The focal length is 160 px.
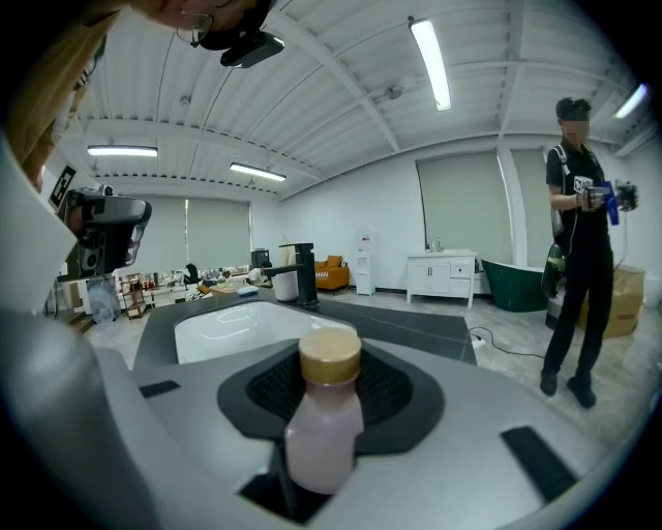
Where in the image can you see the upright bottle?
[323,436]

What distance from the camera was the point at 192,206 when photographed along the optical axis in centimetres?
300.8

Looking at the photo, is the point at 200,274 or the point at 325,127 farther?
the point at 200,274

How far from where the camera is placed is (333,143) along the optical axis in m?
2.404

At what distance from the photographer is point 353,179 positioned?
3.163 meters

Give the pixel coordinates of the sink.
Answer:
(223, 321)

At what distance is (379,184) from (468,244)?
1.969 meters

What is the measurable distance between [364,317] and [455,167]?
126.69 inches

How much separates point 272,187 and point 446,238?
446.1 centimetres

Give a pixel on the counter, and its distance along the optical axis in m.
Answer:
[414,325], 0.267 m

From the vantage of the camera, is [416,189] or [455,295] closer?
[455,295]

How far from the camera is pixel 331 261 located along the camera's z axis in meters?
3.553

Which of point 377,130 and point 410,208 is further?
point 410,208

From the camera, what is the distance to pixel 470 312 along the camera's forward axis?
1.590 m

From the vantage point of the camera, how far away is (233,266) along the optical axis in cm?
389.5

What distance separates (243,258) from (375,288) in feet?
11.830

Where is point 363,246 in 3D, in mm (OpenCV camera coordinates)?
(621, -299, 2929)

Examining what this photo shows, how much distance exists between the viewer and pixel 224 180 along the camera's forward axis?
316.0 centimetres

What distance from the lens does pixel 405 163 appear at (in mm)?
2490

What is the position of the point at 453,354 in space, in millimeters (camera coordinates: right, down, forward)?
(171, 128, 166)
